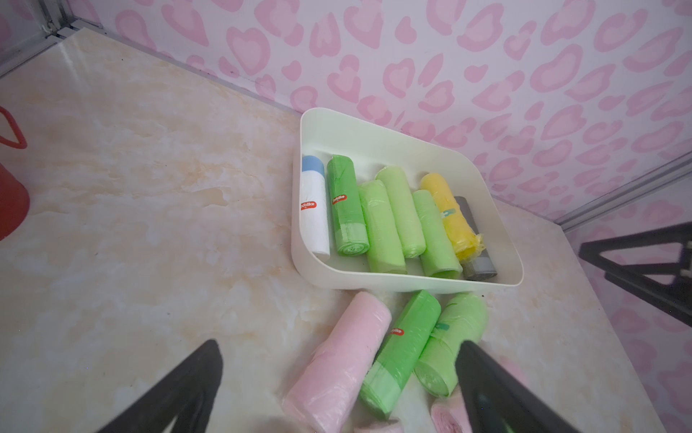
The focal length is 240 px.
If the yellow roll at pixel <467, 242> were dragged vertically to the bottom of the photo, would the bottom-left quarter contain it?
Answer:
No
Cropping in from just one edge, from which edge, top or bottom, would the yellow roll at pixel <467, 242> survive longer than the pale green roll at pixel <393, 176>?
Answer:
Top
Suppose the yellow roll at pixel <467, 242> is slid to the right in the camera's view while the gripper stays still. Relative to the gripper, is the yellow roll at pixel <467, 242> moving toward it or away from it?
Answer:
Away from it
